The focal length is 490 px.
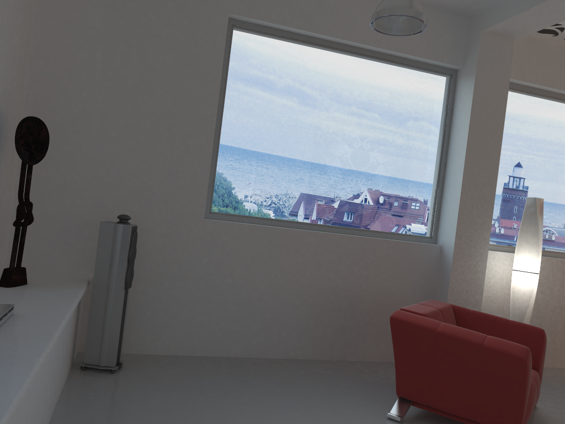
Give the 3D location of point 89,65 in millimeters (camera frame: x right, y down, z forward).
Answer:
(-1560, -1180, 3957)

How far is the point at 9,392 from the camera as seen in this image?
1.64 meters

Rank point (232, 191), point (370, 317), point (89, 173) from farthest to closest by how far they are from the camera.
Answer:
1. point (370, 317)
2. point (232, 191)
3. point (89, 173)

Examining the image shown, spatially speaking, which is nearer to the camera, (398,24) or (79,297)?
(79,297)

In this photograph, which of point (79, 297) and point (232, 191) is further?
point (232, 191)

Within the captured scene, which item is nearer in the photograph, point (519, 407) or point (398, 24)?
point (519, 407)

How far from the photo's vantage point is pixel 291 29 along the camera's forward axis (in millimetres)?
4454

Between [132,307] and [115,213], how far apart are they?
0.80 metres

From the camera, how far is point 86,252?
158 inches

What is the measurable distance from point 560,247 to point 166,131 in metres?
4.47

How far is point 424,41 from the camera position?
4.78 m

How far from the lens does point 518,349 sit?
10.2ft

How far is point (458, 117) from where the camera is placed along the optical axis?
4.92 meters

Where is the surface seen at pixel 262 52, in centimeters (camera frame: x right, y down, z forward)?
(-18, -146, 448)

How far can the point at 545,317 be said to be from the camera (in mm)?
5327

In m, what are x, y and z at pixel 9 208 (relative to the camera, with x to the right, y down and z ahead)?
(-2.10, -0.02, 3.77)

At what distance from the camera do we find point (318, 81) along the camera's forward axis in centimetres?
464

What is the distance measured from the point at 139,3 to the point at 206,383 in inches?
122

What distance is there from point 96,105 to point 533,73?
172 inches

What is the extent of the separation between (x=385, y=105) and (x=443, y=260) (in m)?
1.64

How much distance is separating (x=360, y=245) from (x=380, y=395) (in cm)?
139

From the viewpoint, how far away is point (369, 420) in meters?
3.36

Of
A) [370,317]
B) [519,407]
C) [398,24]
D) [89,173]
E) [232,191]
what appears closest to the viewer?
[519,407]
